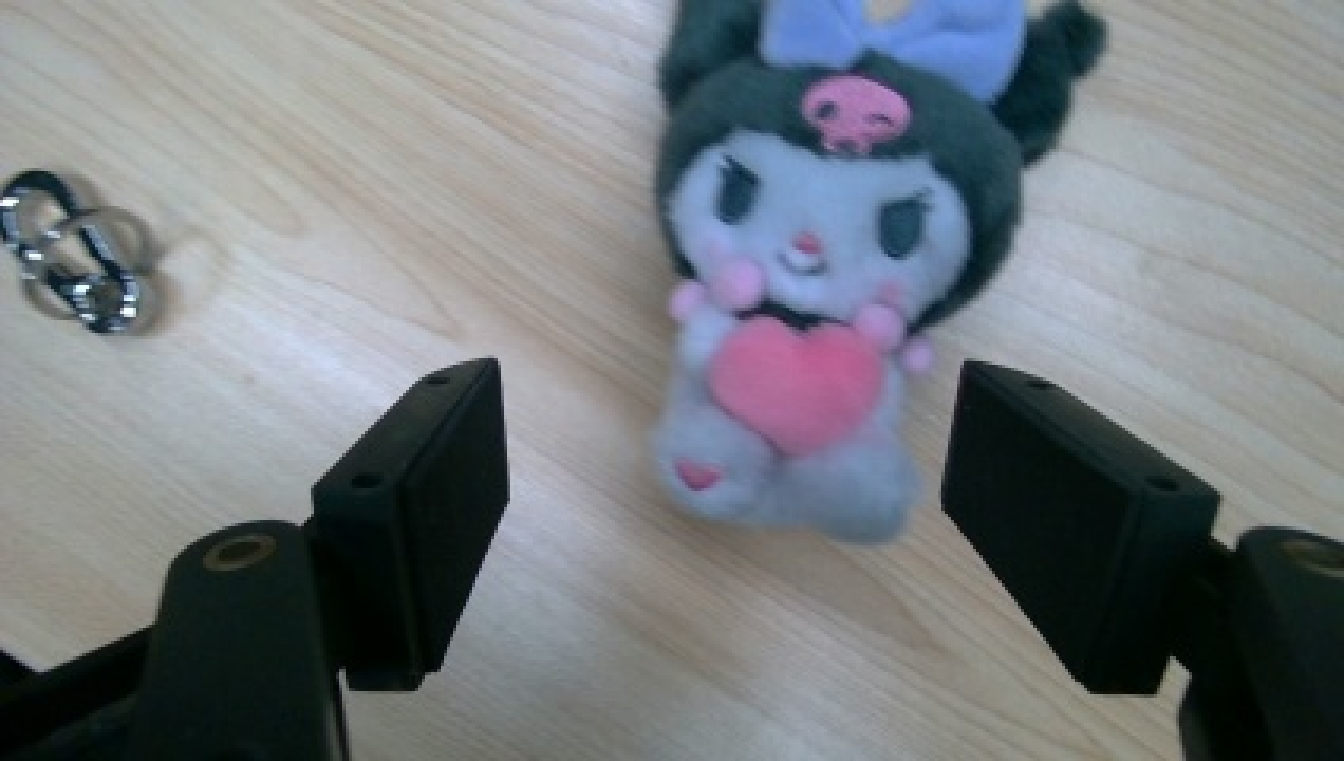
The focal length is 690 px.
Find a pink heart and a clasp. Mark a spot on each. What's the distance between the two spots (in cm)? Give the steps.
Pink heart: pixel (794, 382), depth ~ 12.4 cm
Clasp: pixel (77, 252), depth ~ 17.7 cm
Offset across the image ~ 17.9 cm
Depth offset = 17.7 - 12.4 = 5.3 cm
Straight-line distance = sqrt(offset across the image**2 + depth offset**2) = sqrt(17.9**2 + 5.3**2) = 18.7 cm
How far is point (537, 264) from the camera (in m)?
0.175
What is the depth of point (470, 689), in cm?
17.6
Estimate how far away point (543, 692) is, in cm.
17.6
